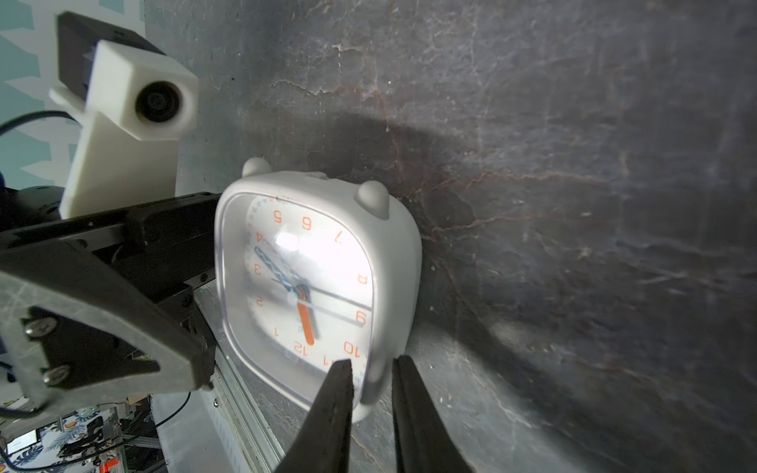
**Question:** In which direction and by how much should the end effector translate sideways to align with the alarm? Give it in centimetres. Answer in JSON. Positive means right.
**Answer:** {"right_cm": -2.3}

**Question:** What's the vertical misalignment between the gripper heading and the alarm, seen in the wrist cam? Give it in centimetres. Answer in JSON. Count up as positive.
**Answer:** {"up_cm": 3.4}

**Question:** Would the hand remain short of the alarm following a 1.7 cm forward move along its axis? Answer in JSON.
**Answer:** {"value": true}

